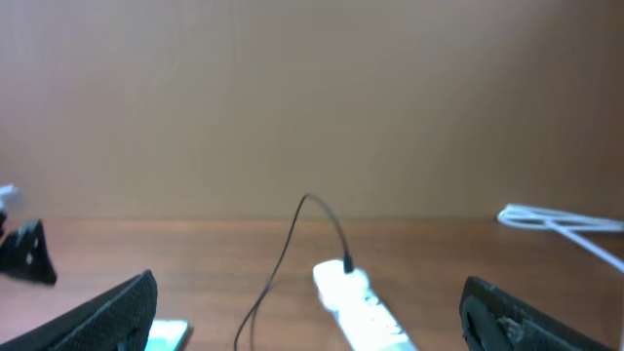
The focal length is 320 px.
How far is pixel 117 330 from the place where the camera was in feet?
0.25

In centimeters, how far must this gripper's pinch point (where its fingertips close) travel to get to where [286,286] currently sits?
46.2

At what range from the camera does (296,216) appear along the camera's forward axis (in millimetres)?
735

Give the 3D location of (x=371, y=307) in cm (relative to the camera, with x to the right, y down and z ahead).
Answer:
(8.9, 18.7, 44.3)

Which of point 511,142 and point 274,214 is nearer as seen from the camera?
point 511,142

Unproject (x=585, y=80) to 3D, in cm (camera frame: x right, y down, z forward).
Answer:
(49.4, -16.8, 56.0)

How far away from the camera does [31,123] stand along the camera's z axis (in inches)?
28.15

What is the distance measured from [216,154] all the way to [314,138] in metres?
0.22

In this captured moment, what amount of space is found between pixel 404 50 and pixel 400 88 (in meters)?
0.07

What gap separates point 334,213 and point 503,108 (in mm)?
395

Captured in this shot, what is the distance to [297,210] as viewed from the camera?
2.386ft

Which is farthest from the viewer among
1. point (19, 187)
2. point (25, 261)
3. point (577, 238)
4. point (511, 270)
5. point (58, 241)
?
point (19, 187)

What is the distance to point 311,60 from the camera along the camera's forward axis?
0.60m

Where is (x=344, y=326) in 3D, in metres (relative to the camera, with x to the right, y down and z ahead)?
(0.048, 0.205, 0.427)

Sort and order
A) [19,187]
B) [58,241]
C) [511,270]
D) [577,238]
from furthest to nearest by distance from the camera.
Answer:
1. [19,187]
2. [58,241]
3. [577,238]
4. [511,270]

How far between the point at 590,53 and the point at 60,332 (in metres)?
0.76

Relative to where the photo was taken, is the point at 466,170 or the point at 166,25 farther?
the point at 466,170

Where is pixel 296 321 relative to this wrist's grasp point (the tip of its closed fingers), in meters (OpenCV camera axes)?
(-0.017, 0.179, 0.365)

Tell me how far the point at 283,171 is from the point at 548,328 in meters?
0.64

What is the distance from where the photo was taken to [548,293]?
0.48 meters

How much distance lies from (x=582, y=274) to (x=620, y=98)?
32.5 centimetres

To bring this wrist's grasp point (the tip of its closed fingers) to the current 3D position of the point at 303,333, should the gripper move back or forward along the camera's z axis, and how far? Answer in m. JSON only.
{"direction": "forward", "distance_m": 0.343}

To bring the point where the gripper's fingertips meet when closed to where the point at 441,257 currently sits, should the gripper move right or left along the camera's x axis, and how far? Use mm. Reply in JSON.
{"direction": "right", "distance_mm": 241}

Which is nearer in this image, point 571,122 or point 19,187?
point 571,122

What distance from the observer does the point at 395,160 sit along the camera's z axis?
2.154 feet

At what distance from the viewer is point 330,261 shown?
0.58 meters

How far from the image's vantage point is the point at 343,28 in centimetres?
56.8
